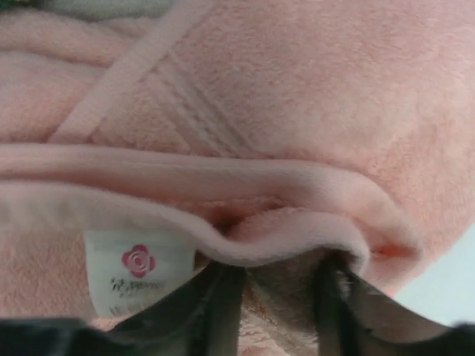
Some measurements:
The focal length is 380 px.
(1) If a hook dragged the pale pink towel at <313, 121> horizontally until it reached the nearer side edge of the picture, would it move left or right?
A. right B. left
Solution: A.
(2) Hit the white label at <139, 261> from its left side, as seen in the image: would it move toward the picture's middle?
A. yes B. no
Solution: A.
